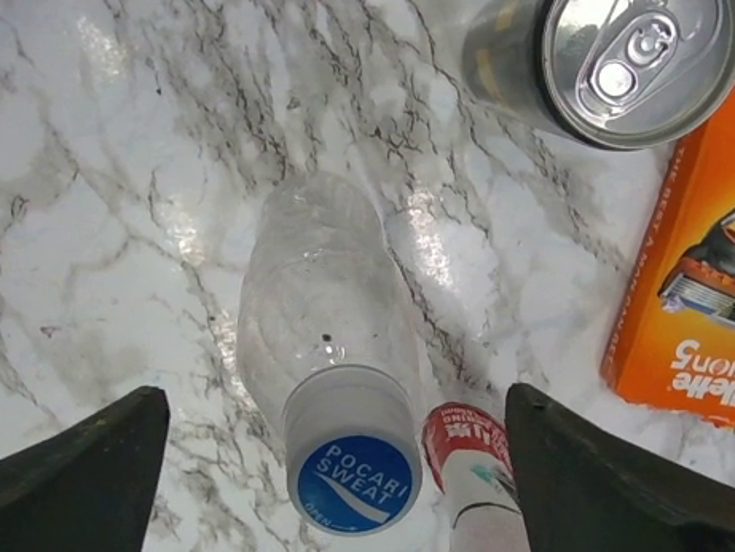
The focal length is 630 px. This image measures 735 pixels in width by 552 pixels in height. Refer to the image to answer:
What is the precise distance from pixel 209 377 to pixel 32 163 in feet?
0.470

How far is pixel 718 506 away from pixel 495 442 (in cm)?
21.9

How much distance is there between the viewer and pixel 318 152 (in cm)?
31.7

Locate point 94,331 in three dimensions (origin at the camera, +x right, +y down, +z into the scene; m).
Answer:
(-0.151, 0.031, 0.341)

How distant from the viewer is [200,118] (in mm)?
310

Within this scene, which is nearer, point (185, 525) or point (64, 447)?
point (64, 447)

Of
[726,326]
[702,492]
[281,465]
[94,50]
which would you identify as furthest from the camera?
[281,465]

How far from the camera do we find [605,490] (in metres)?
0.088

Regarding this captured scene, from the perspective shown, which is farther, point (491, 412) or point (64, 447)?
point (491, 412)

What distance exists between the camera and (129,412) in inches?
4.93

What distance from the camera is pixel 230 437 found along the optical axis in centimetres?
36.4

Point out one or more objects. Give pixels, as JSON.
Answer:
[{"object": "plain bottle", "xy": [308, 297]}]

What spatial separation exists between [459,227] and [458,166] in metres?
0.031

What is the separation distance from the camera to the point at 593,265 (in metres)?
0.339

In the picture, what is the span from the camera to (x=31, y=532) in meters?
0.086

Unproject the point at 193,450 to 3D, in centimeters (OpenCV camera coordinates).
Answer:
(-10.4, 10.4, 36.6)

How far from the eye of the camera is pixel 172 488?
1.228 ft

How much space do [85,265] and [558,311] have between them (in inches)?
10.13
